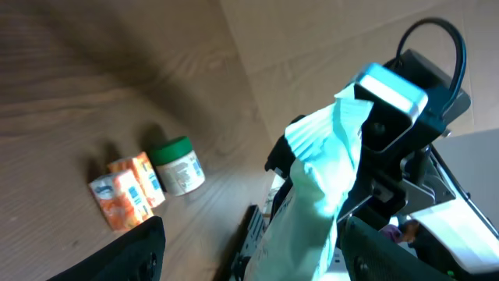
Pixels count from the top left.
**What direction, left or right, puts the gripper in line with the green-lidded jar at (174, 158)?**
left

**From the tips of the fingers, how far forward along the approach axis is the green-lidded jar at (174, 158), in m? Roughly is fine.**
0.27 metres

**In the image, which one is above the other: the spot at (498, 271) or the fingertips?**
the fingertips

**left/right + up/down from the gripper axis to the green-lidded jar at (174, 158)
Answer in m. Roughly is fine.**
0.12 metres left and 0.13 metres down

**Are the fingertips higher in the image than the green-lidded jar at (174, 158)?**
no

